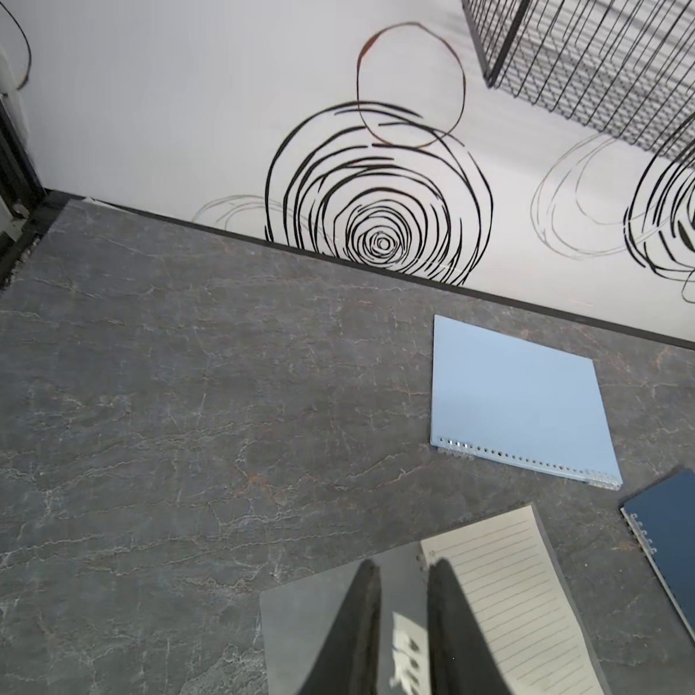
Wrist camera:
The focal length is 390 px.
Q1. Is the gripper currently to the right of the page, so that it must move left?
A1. no

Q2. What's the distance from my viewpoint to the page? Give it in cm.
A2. about 40.8 centimeters

